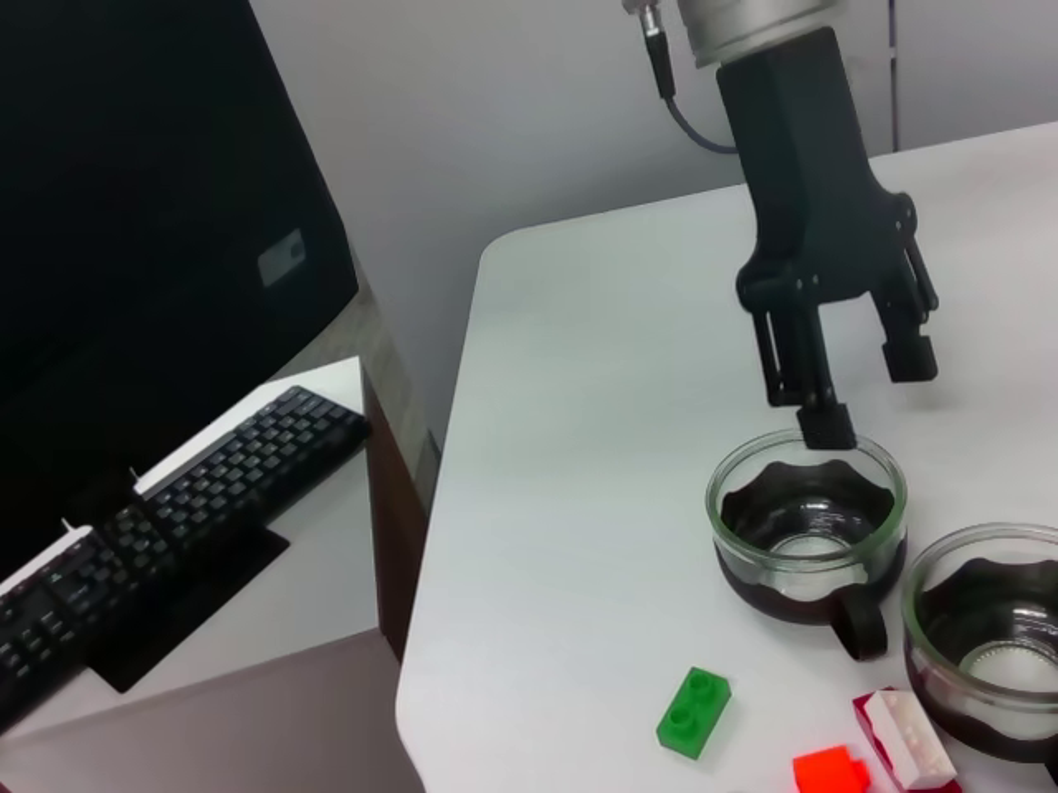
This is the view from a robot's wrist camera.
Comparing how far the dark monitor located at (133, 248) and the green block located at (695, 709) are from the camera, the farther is the dark monitor.
